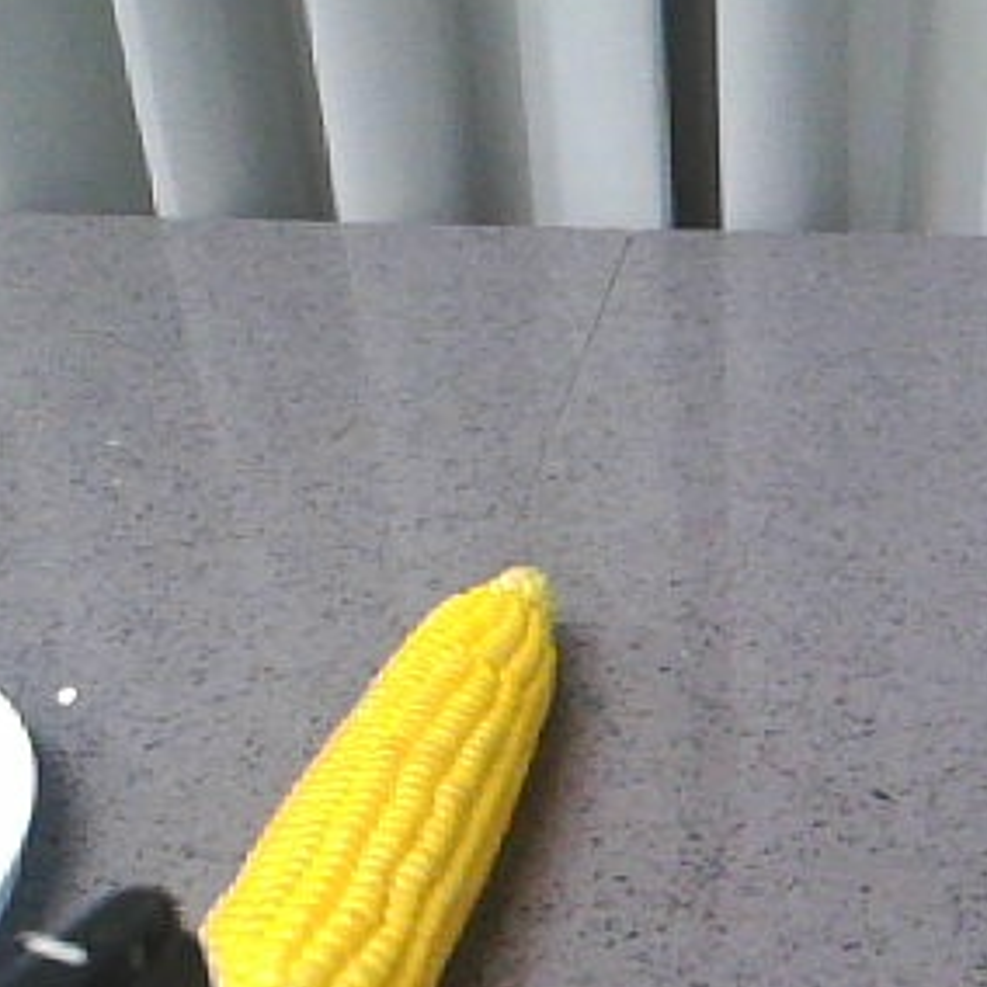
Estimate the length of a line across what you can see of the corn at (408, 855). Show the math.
True size ≈ 4.7 cm
Edges: (287, 800), (480, 888)
Apparent size = √((480 − 287)² + (888 − 800)²) = 212 px
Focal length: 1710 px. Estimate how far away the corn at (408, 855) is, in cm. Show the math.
Depth = focal length × true size / apparent size = 1710 × 4.7 / 212 = 37.9 cm
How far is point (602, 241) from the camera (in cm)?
75.1
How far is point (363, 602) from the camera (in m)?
0.525
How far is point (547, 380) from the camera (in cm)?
64.3
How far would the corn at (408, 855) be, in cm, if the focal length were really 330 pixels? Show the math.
Depth = focal length × true size / apparent size = 330 × 4.7 / 212 = 7.3 cm
